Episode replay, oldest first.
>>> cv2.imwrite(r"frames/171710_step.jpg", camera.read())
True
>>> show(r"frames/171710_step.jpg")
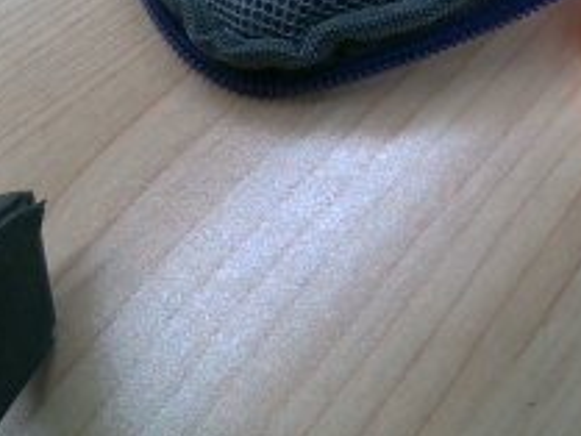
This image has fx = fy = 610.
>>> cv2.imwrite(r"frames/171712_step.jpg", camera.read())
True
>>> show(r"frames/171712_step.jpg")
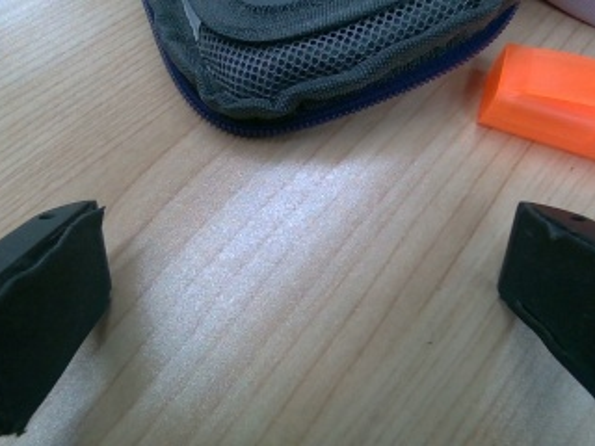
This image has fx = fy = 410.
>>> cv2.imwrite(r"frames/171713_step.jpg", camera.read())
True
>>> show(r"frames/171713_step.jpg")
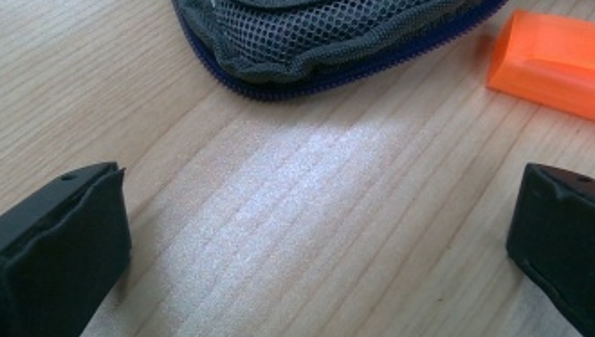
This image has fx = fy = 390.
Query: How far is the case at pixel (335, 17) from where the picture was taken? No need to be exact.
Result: 10 cm.
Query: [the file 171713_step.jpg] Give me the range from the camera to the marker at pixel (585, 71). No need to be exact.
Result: 10 cm.
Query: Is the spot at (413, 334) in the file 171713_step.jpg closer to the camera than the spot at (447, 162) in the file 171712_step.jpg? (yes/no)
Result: Yes.
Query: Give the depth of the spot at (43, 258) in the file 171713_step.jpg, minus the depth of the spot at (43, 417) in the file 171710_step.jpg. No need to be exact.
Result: -3 cm.
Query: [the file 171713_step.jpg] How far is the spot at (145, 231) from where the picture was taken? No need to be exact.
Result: 10 cm.
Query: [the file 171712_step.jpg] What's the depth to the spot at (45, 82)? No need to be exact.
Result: 12 cm.
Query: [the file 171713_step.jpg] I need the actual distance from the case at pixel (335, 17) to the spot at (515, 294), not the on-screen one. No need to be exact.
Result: 8 cm.
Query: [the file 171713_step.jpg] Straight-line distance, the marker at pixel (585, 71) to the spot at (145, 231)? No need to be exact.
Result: 12 cm.
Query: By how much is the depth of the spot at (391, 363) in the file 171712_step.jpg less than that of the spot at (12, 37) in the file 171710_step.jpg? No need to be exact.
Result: 3 cm.
